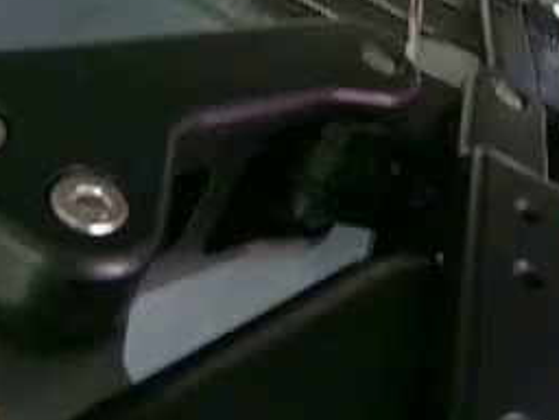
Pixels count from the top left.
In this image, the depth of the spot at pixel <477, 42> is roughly 140 mm.
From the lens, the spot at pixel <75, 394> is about 75 mm away.
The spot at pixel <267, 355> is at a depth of 77 mm.
